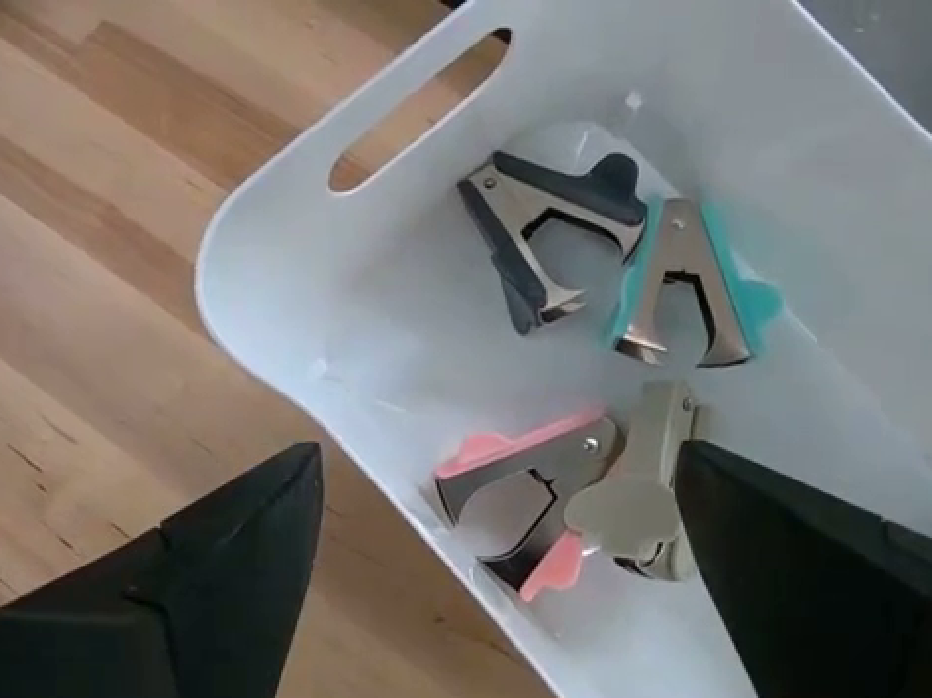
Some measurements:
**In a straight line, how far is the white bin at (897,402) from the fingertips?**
146 millimetres

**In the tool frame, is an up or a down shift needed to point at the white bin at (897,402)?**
down

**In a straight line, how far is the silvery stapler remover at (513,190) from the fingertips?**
110 millimetres

